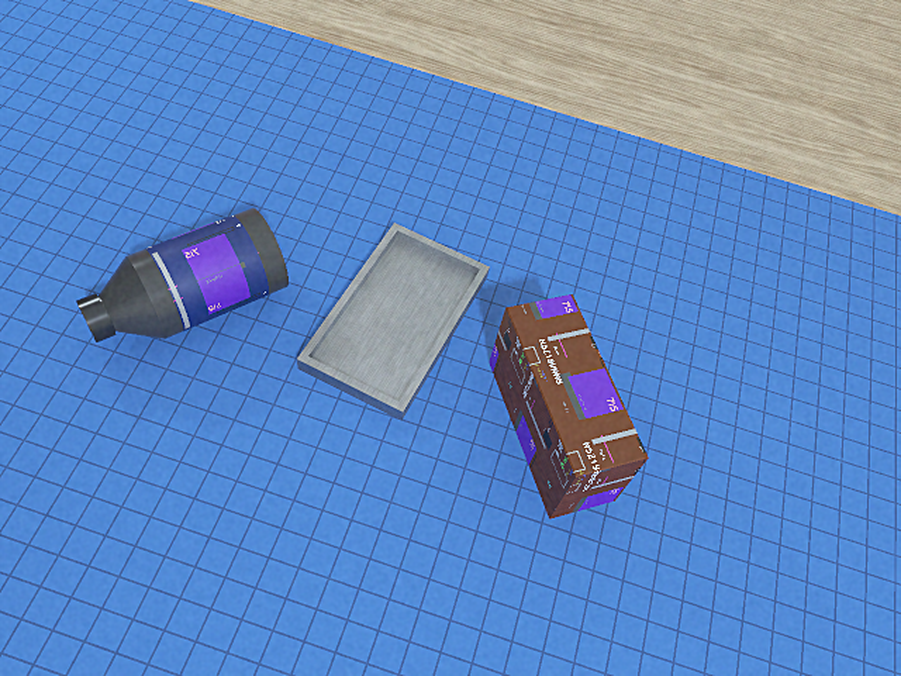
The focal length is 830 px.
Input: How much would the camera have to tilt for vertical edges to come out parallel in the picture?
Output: 57 deg
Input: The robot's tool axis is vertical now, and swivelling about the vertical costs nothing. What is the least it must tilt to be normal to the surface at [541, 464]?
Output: 90 deg
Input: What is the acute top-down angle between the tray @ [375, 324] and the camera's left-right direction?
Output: 64 deg
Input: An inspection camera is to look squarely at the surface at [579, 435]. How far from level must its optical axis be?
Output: 90 deg
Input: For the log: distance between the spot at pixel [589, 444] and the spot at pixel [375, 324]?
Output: 185 mm
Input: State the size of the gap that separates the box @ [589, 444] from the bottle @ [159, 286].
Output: 149 mm
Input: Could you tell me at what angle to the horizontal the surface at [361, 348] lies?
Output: 0 deg
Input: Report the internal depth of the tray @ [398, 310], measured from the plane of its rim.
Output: 8 mm
